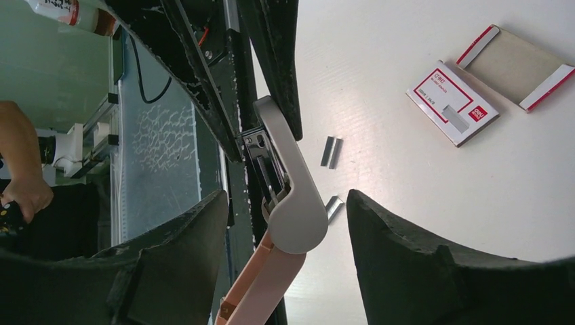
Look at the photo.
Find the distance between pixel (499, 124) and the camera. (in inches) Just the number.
9.0
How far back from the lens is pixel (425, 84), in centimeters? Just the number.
25.6
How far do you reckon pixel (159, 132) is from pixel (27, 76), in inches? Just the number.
49.4
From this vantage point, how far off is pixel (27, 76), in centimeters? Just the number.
135.7
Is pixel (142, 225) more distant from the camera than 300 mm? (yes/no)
Yes.
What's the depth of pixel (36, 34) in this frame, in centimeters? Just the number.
127.2
